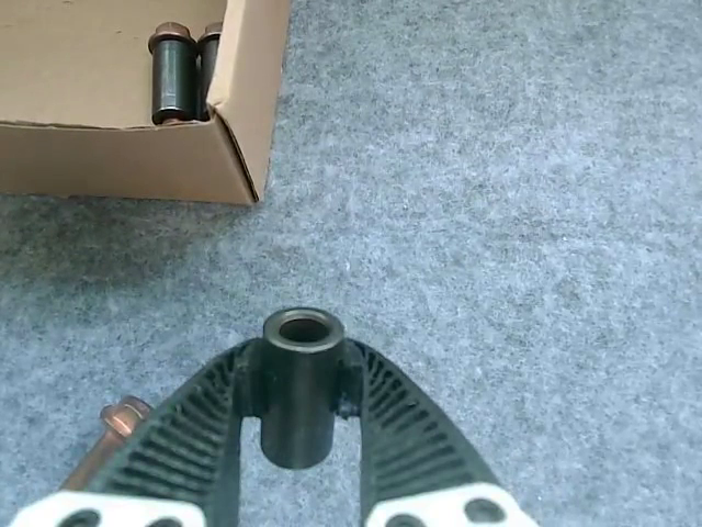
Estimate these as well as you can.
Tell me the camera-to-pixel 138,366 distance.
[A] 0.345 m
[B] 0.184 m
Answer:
B
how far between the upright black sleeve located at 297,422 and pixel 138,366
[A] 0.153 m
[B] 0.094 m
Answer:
B
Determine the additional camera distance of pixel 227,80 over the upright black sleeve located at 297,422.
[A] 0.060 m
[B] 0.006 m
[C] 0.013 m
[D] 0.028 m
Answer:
D
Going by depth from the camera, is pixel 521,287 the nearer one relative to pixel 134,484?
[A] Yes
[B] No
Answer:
B
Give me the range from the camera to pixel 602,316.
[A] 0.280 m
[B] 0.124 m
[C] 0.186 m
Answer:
C
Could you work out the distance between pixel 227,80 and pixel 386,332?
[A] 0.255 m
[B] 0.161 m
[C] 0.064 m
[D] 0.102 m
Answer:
D
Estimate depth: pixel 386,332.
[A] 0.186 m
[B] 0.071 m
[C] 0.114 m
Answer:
A
